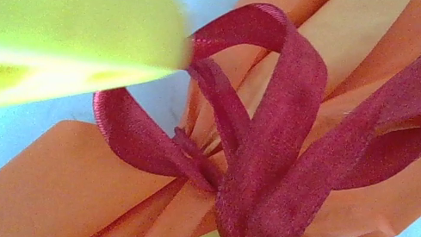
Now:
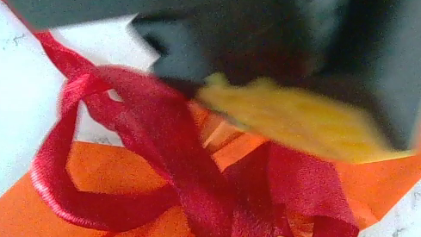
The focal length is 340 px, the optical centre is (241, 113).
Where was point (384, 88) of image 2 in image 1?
moved
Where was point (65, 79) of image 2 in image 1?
hidden
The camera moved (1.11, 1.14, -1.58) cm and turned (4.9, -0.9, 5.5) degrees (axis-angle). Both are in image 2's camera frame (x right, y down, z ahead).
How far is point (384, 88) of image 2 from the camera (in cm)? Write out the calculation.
Same point in image 1: it moved, so can't triangulate
Depth ≈ 4.6 cm
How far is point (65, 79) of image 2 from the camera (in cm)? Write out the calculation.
Same point in image 1: hidden, so can't triangulate
Depth ≈ 18.0 cm
